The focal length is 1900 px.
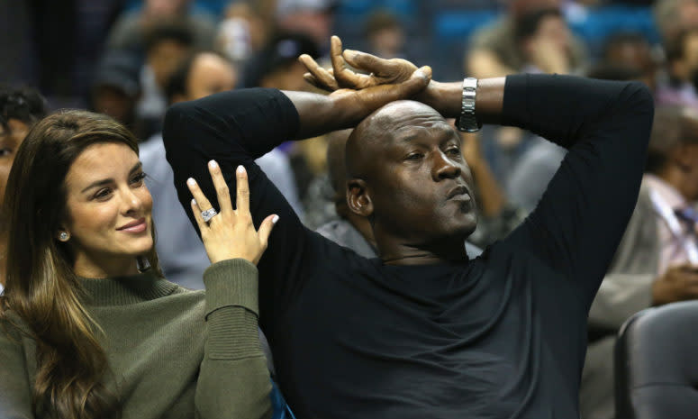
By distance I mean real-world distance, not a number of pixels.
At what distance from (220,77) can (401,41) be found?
6.08 metres

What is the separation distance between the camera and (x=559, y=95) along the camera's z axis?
5.04m

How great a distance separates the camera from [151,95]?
1128cm

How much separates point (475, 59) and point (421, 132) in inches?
306

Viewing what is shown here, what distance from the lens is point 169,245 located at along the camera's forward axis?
7.62 meters

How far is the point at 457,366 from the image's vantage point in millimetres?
4410

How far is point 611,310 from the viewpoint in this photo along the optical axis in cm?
661

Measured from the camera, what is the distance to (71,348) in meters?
4.26

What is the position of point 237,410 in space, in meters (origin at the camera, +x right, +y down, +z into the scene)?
(-0.24, 0.43, 4.03)

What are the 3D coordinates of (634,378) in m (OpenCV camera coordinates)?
(0.72, 0.43, 4.80)

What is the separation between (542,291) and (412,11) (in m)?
11.7

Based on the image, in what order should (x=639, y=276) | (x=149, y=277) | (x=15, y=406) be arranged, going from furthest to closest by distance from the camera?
1. (x=639, y=276)
2. (x=149, y=277)
3. (x=15, y=406)

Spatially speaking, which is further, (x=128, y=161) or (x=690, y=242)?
(x=690, y=242)

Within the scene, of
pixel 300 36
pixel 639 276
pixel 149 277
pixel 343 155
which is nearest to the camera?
pixel 149 277

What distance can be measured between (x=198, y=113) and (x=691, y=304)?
55.1 inches

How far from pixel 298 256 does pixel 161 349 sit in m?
0.46

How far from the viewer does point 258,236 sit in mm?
4426

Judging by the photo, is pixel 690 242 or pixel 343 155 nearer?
pixel 343 155

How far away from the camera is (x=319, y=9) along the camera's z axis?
13.7 meters

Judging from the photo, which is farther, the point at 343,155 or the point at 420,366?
the point at 343,155

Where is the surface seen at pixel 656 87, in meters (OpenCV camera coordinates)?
(1.87, -0.74, 11.52)

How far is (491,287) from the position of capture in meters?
4.78

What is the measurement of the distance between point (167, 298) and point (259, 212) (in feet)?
1.02
